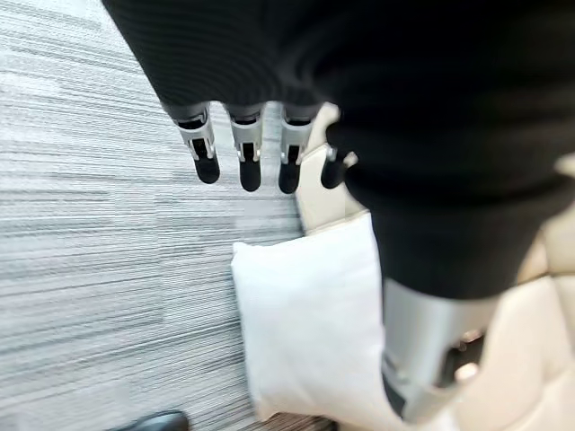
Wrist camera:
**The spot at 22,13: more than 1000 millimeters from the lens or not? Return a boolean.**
False

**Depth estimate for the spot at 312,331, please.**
54.0 centimeters.

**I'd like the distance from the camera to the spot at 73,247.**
53.9 centimeters.

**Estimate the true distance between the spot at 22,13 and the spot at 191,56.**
83.4 centimeters.

